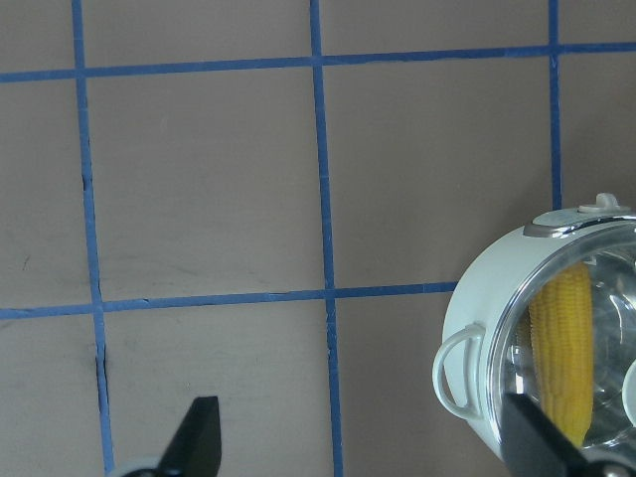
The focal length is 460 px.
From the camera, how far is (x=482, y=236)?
0.480 meters

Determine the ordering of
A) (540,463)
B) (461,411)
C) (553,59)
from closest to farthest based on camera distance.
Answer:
(540,463) < (461,411) < (553,59)

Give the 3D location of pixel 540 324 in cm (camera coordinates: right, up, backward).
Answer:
(19.1, -7.6, -40.4)

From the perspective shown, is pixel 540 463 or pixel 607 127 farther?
pixel 607 127

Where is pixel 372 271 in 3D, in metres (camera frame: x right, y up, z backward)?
(0.052, -0.036, -0.480)

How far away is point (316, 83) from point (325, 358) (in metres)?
0.284

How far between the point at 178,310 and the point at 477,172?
0.342 meters

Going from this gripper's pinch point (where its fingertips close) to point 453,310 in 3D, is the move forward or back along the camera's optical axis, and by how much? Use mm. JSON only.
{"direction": "forward", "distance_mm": 291}

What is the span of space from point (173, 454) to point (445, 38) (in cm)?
47.0

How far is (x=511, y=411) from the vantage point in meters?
0.137

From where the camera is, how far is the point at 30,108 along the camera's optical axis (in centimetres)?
46.7

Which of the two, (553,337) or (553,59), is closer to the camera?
(553,337)

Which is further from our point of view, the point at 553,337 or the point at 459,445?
the point at 459,445

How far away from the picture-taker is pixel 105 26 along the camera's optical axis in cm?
46.5

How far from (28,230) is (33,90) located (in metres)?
0.142

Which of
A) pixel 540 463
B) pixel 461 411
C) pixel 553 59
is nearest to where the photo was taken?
pixel 540 463

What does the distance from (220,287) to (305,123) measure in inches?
7.53

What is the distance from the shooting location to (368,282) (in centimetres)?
48.0

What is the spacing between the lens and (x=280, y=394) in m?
0.483

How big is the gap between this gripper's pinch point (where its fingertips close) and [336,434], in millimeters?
359

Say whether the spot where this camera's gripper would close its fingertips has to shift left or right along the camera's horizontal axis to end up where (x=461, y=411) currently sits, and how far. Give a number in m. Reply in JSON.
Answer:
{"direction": "right", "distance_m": 0.102}

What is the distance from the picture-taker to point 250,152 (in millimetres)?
473

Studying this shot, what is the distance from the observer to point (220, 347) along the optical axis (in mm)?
480

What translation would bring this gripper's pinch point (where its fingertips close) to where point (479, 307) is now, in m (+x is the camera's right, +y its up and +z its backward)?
(0.125, -0.002, -0.240)

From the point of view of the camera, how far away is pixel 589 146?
18.79 inches

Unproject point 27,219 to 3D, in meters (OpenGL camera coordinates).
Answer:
(-0.304, 0.019, -0.472)

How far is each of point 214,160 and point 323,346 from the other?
0.224 meters
